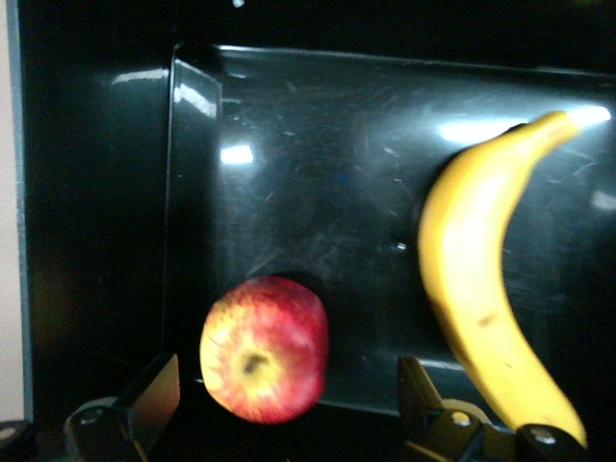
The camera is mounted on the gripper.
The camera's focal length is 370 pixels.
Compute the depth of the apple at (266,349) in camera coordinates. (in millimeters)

175 mm

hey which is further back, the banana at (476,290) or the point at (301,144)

the point at (301,144)

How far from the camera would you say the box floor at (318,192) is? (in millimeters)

225 mm

